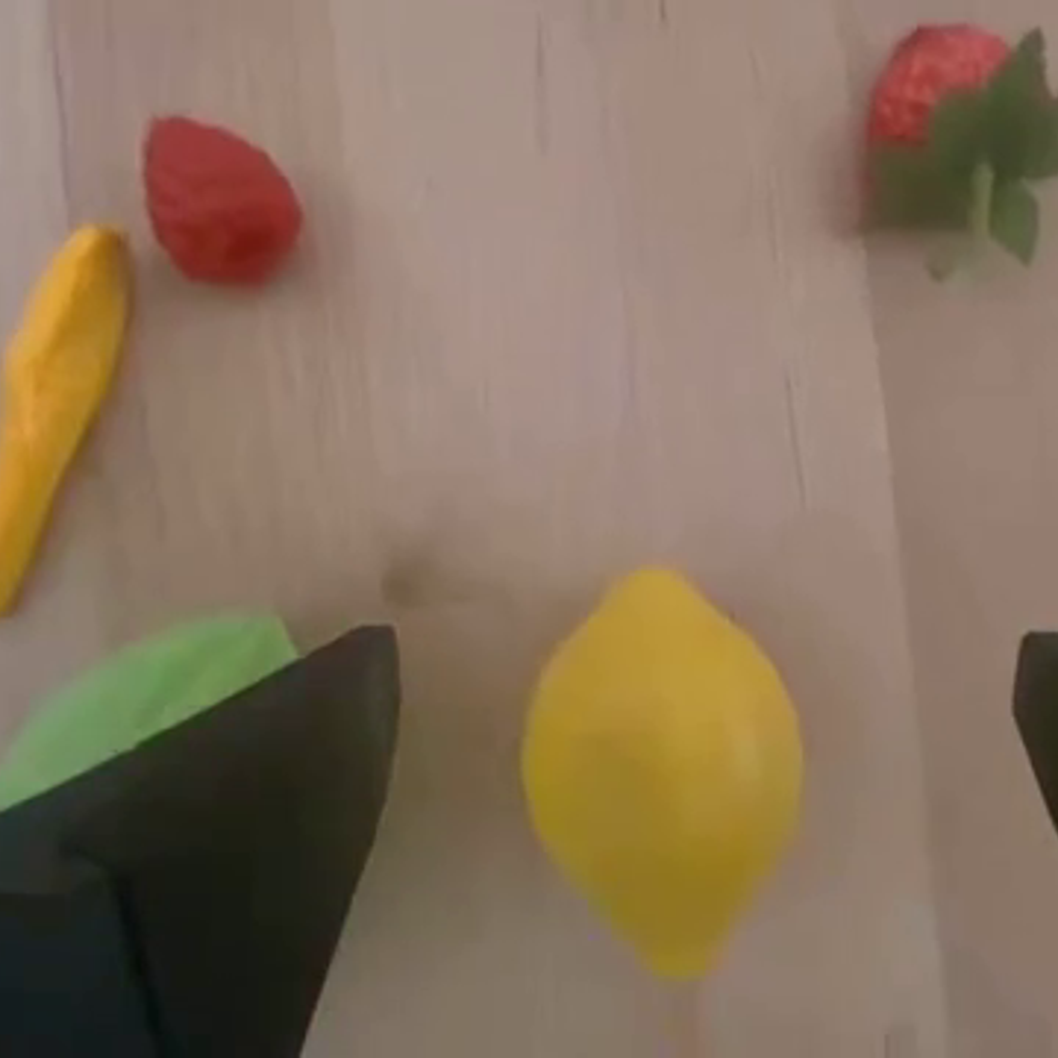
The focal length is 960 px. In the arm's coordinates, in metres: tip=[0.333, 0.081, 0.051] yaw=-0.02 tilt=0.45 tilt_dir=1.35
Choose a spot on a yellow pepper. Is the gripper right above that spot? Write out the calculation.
Yellow pepper: pixel (63, 351)
Where the gripper would land: (687, 665)
Error right in the image ≈ -0.097 m
Error up in the image ≈ 0.048 m
Image right, in the arm's axes = (cos(yaw), sin(yaw)) = (cos(-0.02), sin(-0.02)) = (1.000, -0.020)
Image up, in the arm's axes = (-sin(yaw), cos(yaw)) = (0.020, 1.000)
Move = error right * image right + error up * image up = -0.097 * (1.000, -0.020) + 0.048 * (0.020, 1.000) = (-0.096, 0.050) m
New position = tip + move = (0.333, 0.081) + (-0.096, 0.050) = (0.237, 0.131) m
Distance to move = sqrt((-0.096)^2 + 0.050^2) = 0.108 m
Lined up (within 0.02 m)? 0.108 >= 0.02, so no
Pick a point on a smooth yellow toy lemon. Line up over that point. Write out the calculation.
Smooth yellow toy lemon: pixel (665, 753)
Where the gripper would land: (687, 665)
Error right in the image ≈ -0.004 m
Error up in the image ≈ -0.012 m
Image right, in the arm's axes = (cos(yaw), sin(yaw)) = (cos(-0.02), sin(-0.02)) = (1.000, -0.020)
Image up, in the arm's axes = (-sin(yaw), cos(yaw)) = (0.020, 1.000)
Move = error right * image right + error up * image up = -0.004 * (1.000, -0.020) + (-0.012) * (0.020, 1.000) = (-0.004, -0.012) m
New position = tip + move = (0.333, 0.081) + (-0.004, -0.012) = (0.329, 0.069) m
Distance to move = sqrt((-0.004)^2 + (-0.012)^2) = 0.013 m
Already lined up (within 0.02 m)? 0.013 < 0.02, so yes
